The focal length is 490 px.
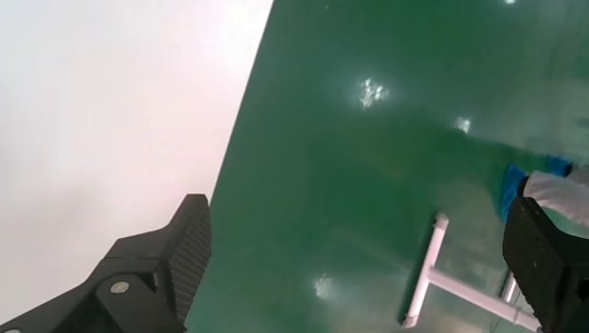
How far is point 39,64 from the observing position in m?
0.26

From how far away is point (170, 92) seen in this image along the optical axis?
31.1 centimetres

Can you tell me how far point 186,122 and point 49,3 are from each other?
0.331 feet

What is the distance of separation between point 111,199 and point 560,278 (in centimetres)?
26.3

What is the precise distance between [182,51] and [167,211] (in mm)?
105

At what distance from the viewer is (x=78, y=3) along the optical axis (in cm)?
26.4

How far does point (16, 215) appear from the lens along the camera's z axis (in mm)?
277

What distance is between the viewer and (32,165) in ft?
0.90

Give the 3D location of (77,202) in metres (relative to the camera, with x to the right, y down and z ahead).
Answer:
(-0.126, 0.022, 0.295)

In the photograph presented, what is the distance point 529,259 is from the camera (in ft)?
0.43

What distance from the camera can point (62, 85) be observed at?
0.891 ft

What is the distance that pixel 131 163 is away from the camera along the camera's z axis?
0.31 m

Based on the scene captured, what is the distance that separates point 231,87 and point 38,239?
0.15m

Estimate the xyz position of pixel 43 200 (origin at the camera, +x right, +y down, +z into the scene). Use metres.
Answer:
(-0.140, 0.019, 0.283)

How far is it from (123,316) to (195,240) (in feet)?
0.14

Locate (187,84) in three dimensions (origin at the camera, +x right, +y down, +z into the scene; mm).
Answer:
(-67, -52, 316)

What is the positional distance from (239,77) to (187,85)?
0.04 m

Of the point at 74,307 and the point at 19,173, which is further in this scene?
the point at 19,173

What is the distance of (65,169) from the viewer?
11.27 inches
